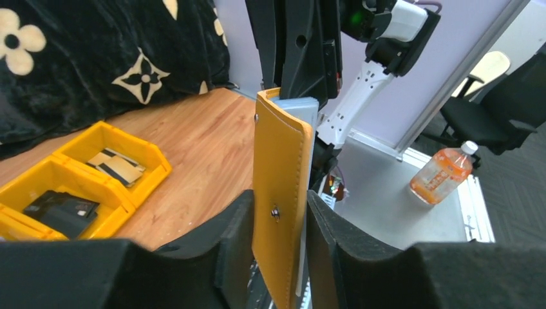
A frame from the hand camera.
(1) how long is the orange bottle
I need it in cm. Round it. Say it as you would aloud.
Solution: Twenty centimetres.
